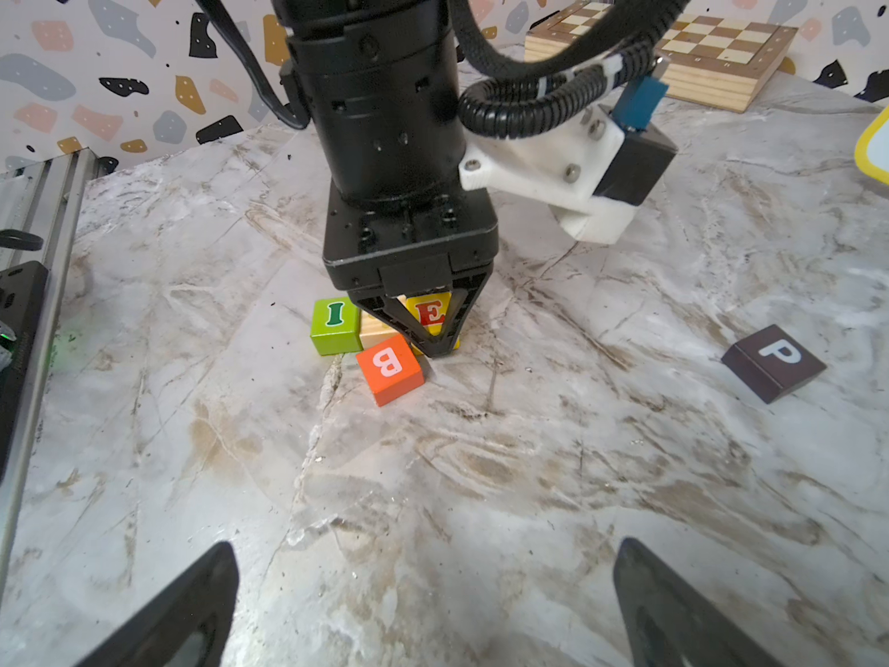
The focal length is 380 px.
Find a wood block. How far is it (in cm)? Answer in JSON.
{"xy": [772, 363], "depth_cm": 19.5}
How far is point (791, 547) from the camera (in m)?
0.162
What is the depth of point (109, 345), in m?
0.268
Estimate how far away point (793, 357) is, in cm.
19.6
